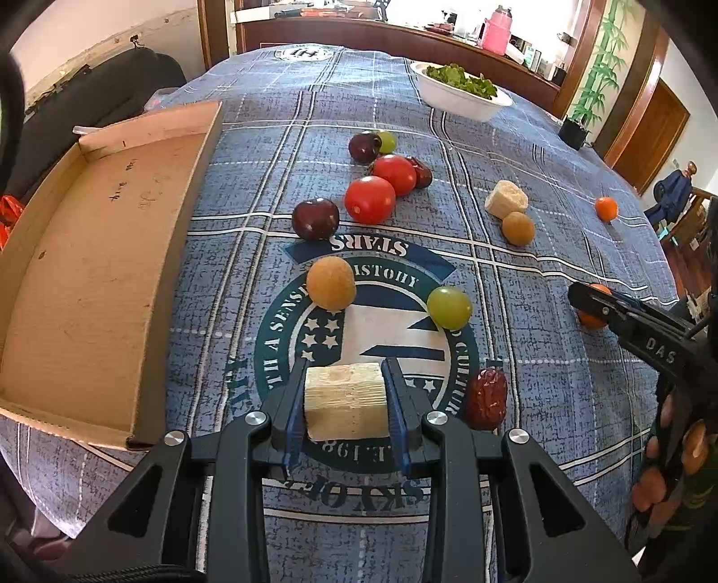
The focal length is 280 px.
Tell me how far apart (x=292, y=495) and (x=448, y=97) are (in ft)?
1.34

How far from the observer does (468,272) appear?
0.17 m

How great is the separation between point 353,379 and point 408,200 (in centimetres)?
14.8

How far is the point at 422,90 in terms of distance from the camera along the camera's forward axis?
29.8 cm

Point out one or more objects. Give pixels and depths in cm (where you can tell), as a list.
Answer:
- cardboard tray [90,269]
- pale fruit chunk [346,406]: 9.8 cm

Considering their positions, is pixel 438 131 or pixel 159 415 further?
pixel 438 131

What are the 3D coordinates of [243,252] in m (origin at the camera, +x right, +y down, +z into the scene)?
(-0.062, -0.026, 0.161)

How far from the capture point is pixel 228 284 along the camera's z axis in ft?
0.49

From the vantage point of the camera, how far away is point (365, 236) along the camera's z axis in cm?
17.7

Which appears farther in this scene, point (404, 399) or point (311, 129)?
point (311, 129)

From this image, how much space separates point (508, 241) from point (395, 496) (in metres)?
0.19

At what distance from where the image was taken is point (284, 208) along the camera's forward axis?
0.600 ft

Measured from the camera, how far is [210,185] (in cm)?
19.4

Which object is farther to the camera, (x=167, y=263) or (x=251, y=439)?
(x=167, y=263)

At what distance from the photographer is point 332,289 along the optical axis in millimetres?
135

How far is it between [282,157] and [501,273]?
0.20 m

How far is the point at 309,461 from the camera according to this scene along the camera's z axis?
108mm

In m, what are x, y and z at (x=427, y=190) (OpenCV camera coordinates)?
(0.067, -0.085, 0.209)
